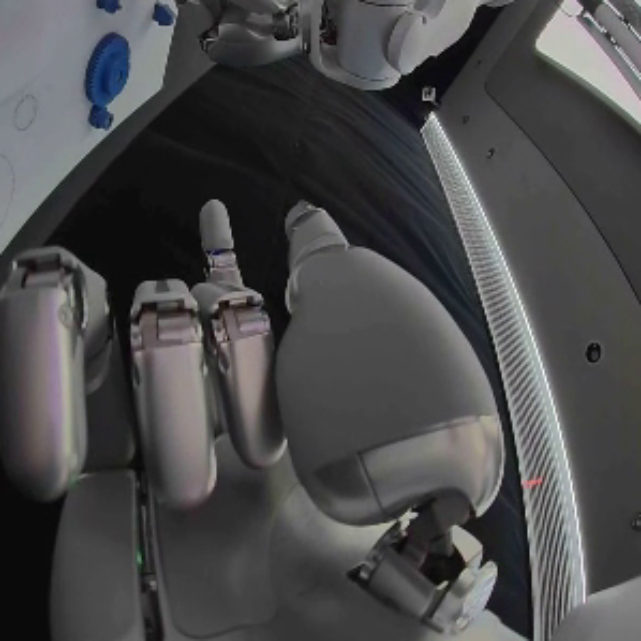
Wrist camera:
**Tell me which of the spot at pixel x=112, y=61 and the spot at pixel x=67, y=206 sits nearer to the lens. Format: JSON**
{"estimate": "spot at pixel x=112, y=61"}

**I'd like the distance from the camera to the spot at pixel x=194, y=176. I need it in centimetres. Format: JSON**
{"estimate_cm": 77.6}

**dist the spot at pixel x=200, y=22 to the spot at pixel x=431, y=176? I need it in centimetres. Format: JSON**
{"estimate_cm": 238.6}

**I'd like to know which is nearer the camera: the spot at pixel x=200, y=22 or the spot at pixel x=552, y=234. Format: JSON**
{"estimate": "spot at pixel x=200, y=22"}

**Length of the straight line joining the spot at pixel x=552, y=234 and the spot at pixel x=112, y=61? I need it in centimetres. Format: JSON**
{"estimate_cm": 195.6}

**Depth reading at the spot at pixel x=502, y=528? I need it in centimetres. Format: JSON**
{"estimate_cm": 97.0}

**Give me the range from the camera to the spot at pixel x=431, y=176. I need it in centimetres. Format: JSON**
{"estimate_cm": 230.6}

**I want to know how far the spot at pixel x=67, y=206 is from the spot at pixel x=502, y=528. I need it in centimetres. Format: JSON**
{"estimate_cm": 147.7}

